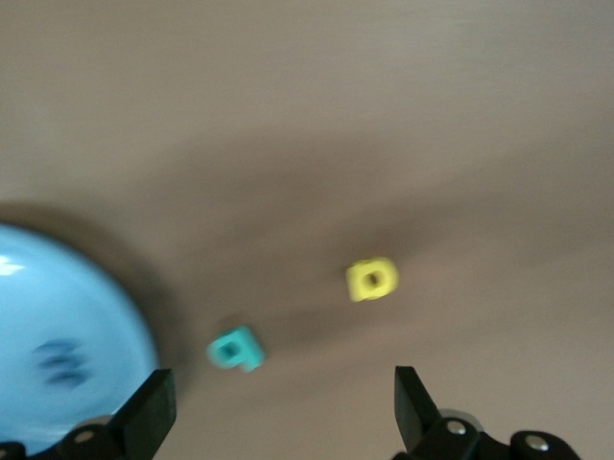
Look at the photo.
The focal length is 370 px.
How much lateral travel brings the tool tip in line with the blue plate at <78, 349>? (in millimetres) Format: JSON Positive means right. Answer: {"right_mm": -149}
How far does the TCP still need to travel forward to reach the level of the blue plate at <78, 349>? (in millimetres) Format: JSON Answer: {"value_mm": 87}
